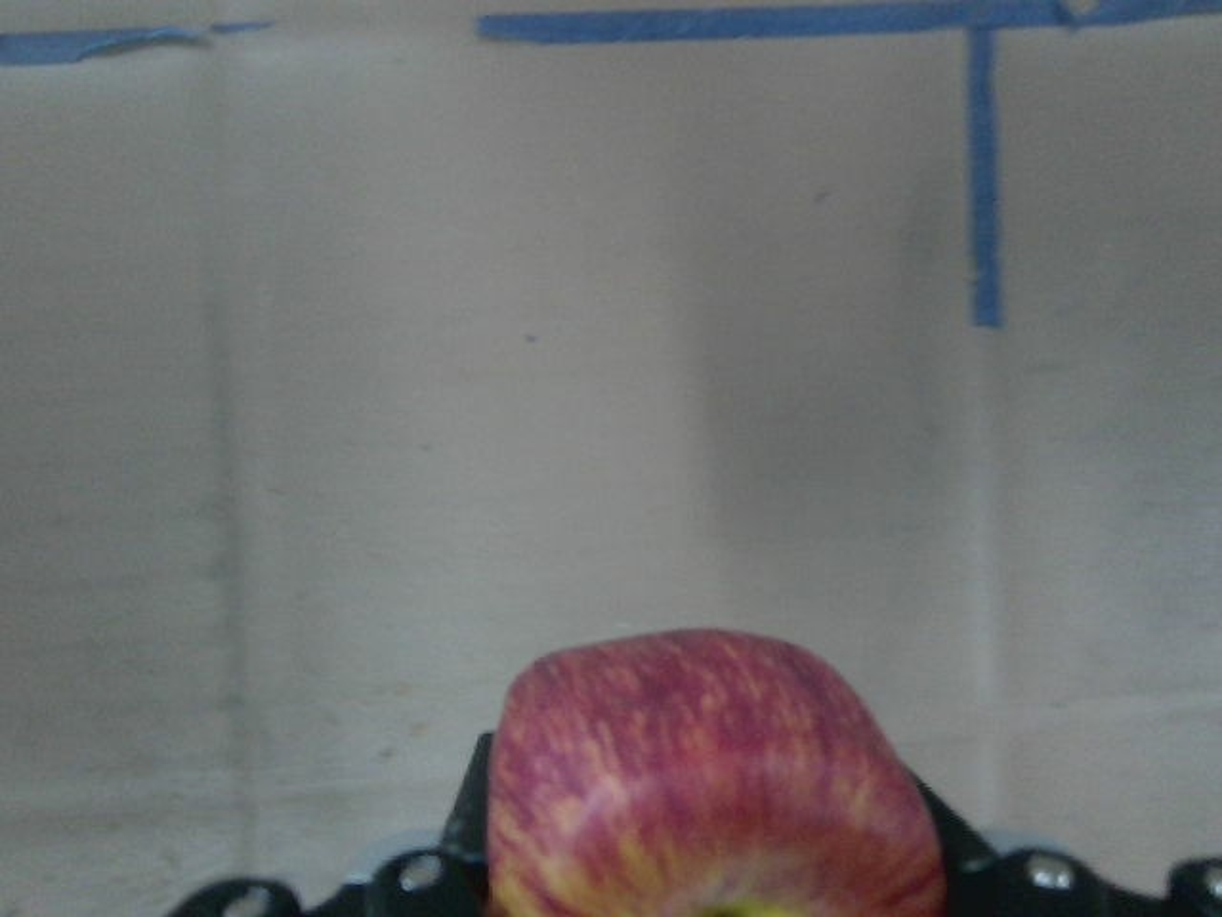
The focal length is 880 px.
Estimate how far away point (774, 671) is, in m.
0.14
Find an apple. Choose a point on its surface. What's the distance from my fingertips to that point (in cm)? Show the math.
Where the fingertips would meet: at (682, 784), depth: about 16.0 cm
Apple: at (680, 772), depth: about 13.0 cm
Forward = object depth - fingertip depth = 13.0 - 16.0 = -3.0 cm
Right of the fingertips: about -0.2 cm
Down from the fingertips: about -1.3 cm
Distance = sqrt(forward^2 + right^2 + down^2) = sqrt((-3.0)^2 + (-0.2)^2 + (-1.3)^2) = 3.3 cm
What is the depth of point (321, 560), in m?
0.30
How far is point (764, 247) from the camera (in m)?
0.31
